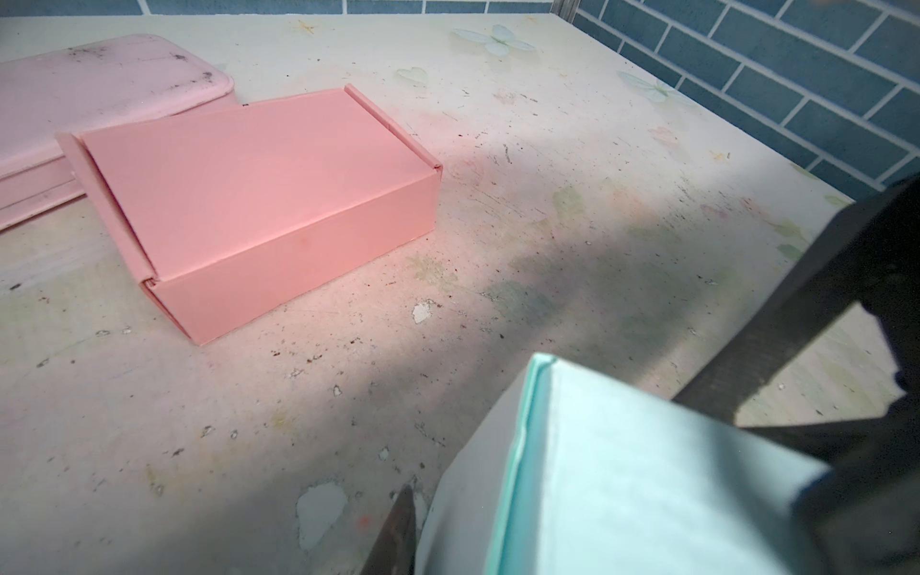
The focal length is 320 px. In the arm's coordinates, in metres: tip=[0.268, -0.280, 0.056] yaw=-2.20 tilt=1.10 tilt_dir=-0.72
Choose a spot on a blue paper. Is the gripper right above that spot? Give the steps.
Blue paper: at (622, 473)
Going straight down, the gripper lands at: (421, 521)
Error right in the picture ≈ 0.026 m
Error up in the picture ≈ -0.001 m
Picture right, in the arm's axes = (cos(yaw), sin(yaw)) = (cos(-2.20), sin(-2.20)) = (-0.589, -0.808)
Picture up, in the arm's axes = (-sin(yaw), cos(yaw)) = (0.808, -0.589)
Move = error right × picture right + error up × picture up = 0.026 × (-0.589, -0.808) + (-0.001) × (0.808, -0.589) = (-0.016, -0.020) m
Goal = tip + move = (0.268, -0.280) + (-0.016, -0.020) = (0.252, -0.300) m
Distance to move = √((-0.016)² + (-0.020)²) = 0.026 m
Lined up (within 0.02 m)? 0.026 ≥ 0.02, so no
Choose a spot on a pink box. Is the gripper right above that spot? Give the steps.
Pink box: at (269, 199)
Going straight down, the gripper lands at: (421, 521)
Error right in the picture ≈ -0.084 m
Error up in the picture ≈ 0.119 m
Picture right, in the arm's axes = (cos(yaw), sin(yaw)) = (cos(-2.20), sin(-2.20)) = (-0.589, -0.808)
Picture up, in the arm's axes = (-sin(yaw), cos(yaw)) = (0.808, -0.589)
Move = error right × picture right + error up × picture up = -0.084 × (-0.589, -0.808) + 0.119 × (0.808, -0.589) = (0.146, -0.002) m
Goal = tip + move = (0.268, -0.280) + (0.146, -0.002) = (0.414, -0.282) m
Distance to move = √(0.146² + (-0.002)²) = 0.146 m
Lined up (within 0.02 m)? 0.146 ≥ 0.02, so no
